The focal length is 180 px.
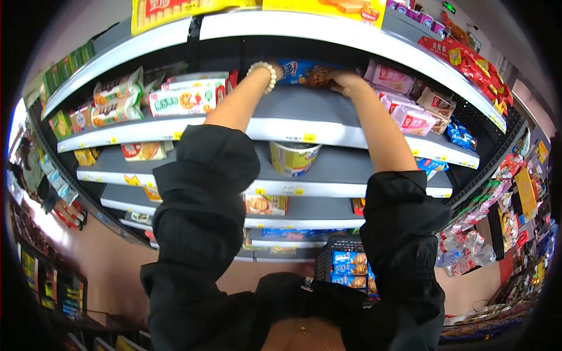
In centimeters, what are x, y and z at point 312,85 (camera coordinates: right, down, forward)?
(7.1, -25.1, 44.2)

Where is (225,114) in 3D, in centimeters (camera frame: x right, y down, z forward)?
(-8.4, -8.9, 23.2)

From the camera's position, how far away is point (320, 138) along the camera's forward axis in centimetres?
34.7

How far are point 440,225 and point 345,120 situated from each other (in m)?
0.272

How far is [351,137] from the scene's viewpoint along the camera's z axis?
35.6 centimetres

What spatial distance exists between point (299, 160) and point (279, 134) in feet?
0.390

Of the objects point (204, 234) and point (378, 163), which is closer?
point (204, 234)

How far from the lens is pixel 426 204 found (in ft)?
0.536

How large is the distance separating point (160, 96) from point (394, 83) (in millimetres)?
567

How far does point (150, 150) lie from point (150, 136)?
0.200 meters

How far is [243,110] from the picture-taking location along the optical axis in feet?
0.813

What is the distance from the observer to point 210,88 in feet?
0.952

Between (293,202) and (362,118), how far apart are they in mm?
451

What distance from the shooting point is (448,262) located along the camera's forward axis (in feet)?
4.090

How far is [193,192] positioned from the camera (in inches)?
6.56

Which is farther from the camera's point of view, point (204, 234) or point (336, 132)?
point (336, 132)

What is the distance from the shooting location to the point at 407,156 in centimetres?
22.5

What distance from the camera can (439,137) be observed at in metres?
0.388

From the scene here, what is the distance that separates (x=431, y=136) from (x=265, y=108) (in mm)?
459

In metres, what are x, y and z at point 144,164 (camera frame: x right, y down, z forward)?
(-0.506, -0.051, 0.501)

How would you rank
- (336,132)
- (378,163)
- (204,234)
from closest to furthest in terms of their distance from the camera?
1. (204,234)
2. (378,163)
3. (336,132)

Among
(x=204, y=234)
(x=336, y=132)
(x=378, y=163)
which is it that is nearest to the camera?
(x=204, y=234)
